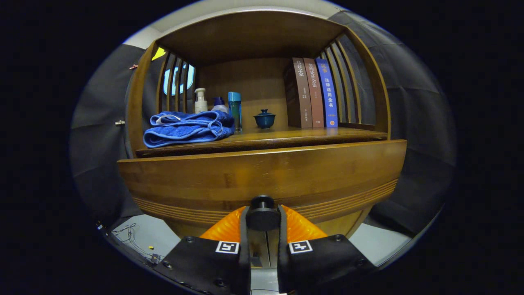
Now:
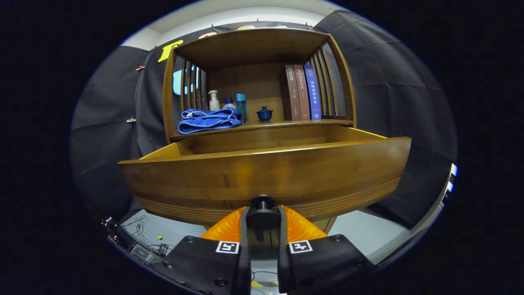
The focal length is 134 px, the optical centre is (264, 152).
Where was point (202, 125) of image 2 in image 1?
[173, 135]
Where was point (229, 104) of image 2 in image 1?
[220, 105]
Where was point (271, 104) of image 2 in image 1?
[273, 107]
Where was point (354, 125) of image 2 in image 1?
[388, 137]
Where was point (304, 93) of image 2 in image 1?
[317, 93]
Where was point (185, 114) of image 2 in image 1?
[154, 120]
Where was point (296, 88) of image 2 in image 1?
[307, 86]
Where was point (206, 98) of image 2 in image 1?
[193, 100]
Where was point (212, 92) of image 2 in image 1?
[198, 91]
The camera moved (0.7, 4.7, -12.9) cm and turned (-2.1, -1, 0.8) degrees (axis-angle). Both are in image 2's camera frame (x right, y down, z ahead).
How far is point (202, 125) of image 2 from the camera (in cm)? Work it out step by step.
Match in image 1: (173, 135)
Lens distortion: too large to triangulate
Depth by eye ≈ 33.5 cm
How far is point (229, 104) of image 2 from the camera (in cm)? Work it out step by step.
Match in image 1: (220, 105)
Lens distortion: too large to triangulate
Depth by eye ≈ 52.3 cm
